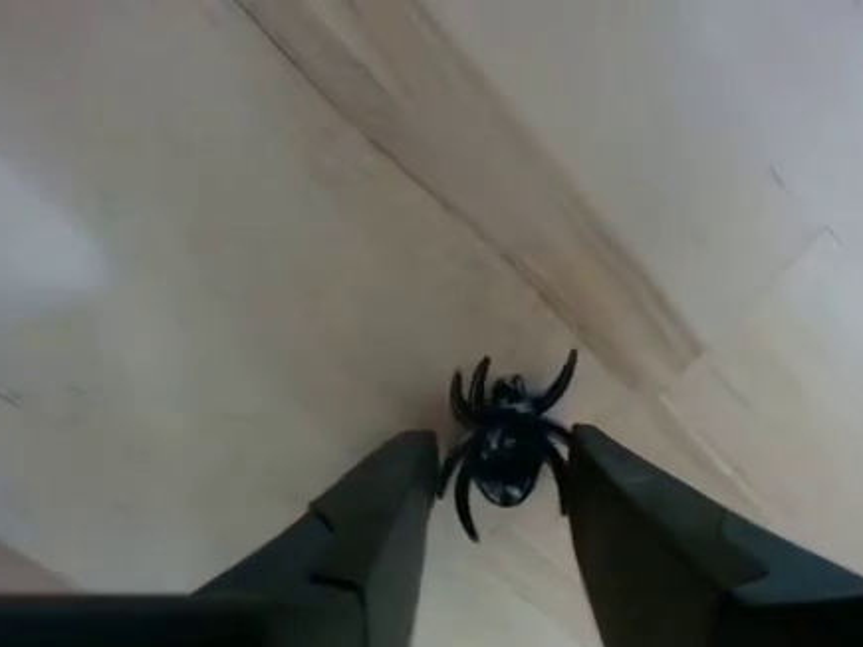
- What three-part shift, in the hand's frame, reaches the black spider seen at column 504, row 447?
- Left 0.1 cm / up 0.4 cm / back 0.2 cm.
